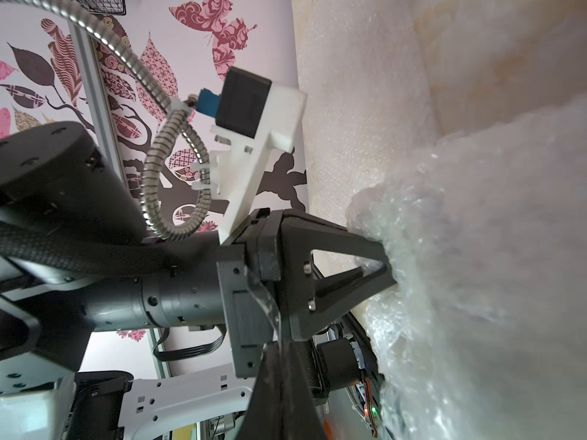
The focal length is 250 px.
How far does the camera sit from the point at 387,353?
Relative to the camera, the point at 387,353 sits at a depth of 0.139 meters.
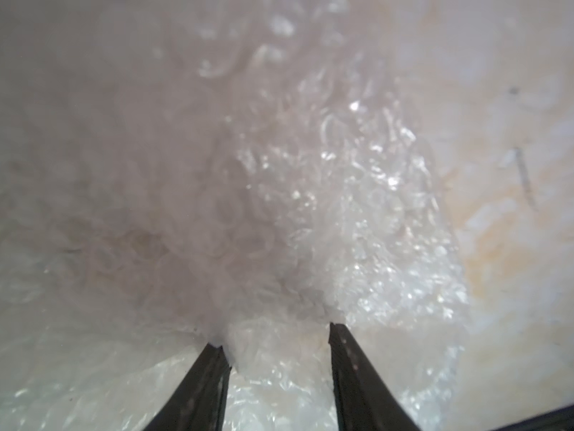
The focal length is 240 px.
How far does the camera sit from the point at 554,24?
Relative to the camera, the point at 554,24 sits at a depth of 0.065 meters.
